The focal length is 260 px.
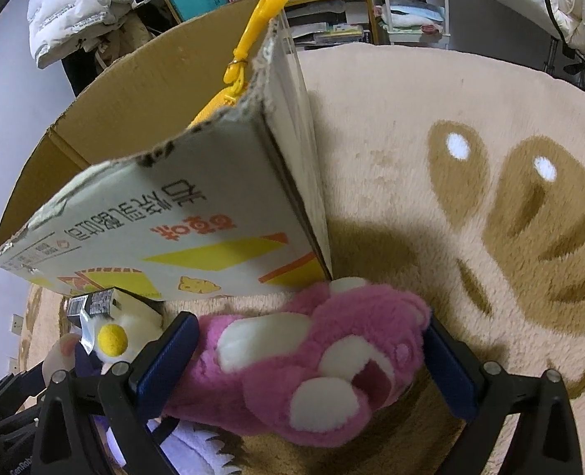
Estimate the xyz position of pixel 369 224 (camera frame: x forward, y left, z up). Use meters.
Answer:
(0.139, -0.043, 0.007)

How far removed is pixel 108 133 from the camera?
0.178m

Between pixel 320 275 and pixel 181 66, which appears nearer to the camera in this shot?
pixel 320 275

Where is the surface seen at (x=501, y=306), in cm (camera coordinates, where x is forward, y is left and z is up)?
(9.7, -10.9, -3.6)

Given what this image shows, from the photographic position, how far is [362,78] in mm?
214

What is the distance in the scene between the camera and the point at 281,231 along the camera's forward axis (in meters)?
0.074

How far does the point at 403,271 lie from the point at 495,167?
10.4 centimetres

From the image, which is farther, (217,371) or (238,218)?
(217,371)

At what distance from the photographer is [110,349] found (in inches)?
3.45

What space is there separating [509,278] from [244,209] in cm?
14.0

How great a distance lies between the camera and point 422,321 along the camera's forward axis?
8.2 cm

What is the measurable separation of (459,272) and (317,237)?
85 millimetres

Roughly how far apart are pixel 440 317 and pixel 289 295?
0.267 feet

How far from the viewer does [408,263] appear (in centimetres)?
12.2

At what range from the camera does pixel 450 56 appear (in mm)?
211

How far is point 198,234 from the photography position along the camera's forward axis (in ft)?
0.231

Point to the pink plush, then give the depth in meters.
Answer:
(307, 363), 0.072 meters

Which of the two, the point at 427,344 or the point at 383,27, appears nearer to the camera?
the point at 427,344
